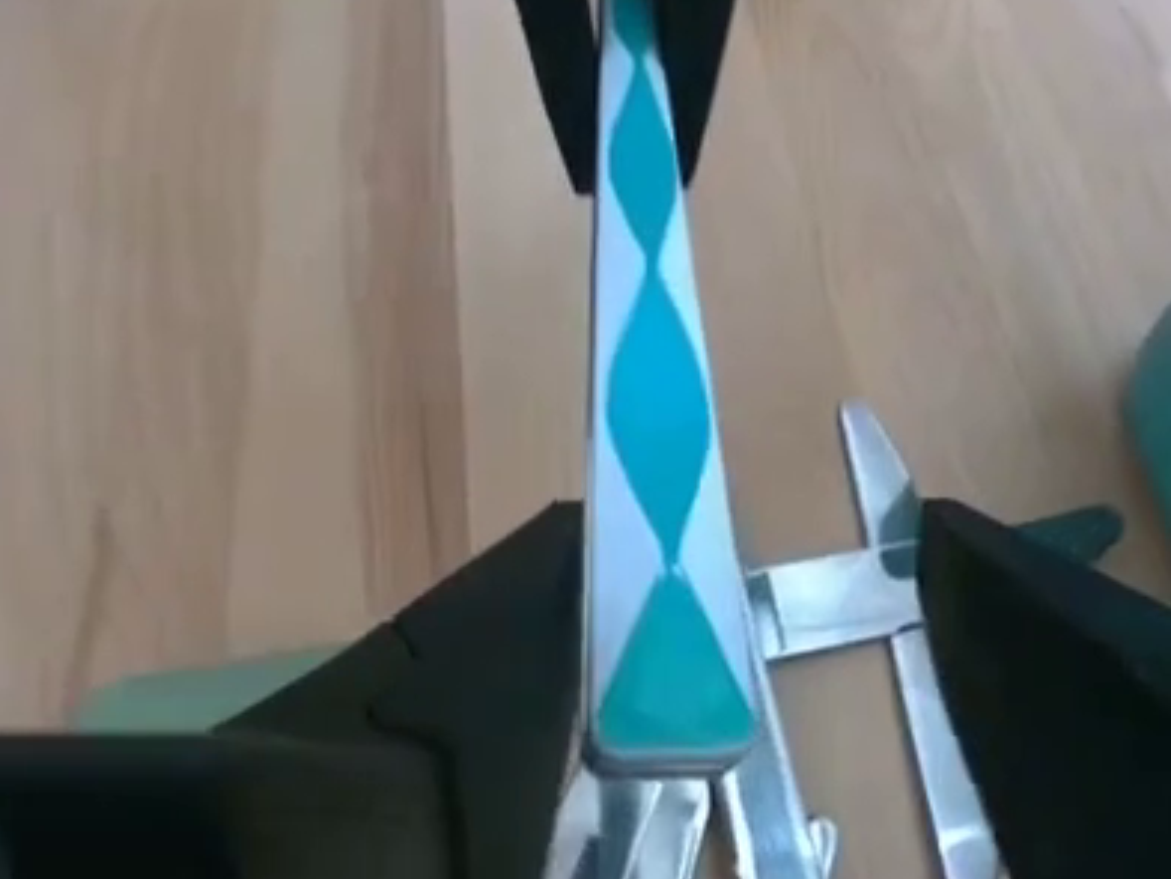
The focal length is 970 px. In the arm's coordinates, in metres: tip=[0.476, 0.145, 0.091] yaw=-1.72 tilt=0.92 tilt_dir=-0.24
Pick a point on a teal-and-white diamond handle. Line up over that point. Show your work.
Teal-and-white diamond handle: pixel (668, 630)
Where the gripper would land: (659, 711)
Gap right in the image ≈ -0.013 m
Gap up in the image ≈ -0.019 m, after correcting for the viewing angle (in raw pixels, the point is above the landing spot)
Image right, in the arm's axes = (cos(yaw), sin(yaw)) = (cos(-1.72), sin(-1.72)) = (-0.149, -0.989)
Image up, in the arm's axes = (-sin(yaw), cos(yaw)) = (0.989, -0.149)
Move = gap right · image right + gap up · image up = -0.013 · (-0.149, -0.989) + (-0.019) · (0.989, -0.149) = (-0.017, 0.016) m
Target = tip + move = (0.476, 0.145) + (-0.017, 0.016) = (0.459, 0.161) m
Length of the move = √((-0.017)² + 0.016²) = 0.023 m
Lined up to begin with (within 0.02 m)? 0.023 ≥ 0.02, so no
